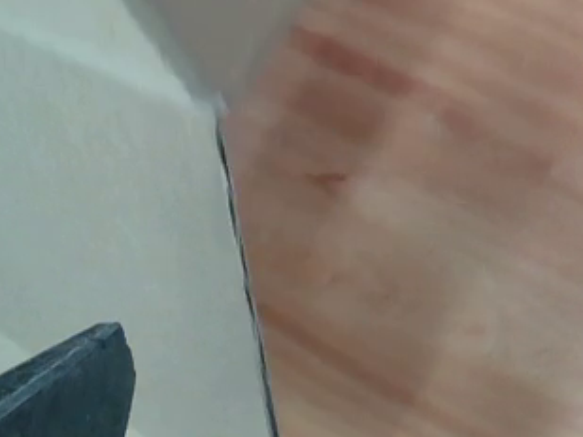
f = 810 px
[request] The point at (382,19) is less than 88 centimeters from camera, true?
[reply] Yes.
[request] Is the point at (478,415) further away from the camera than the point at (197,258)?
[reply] Yes.
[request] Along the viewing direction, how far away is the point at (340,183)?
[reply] Roughly 42.8 centimeters.
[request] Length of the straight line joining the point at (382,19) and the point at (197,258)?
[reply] Roughly 27.6 centimeters.
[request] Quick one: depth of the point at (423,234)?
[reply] Roughly 41.0 centimeters.
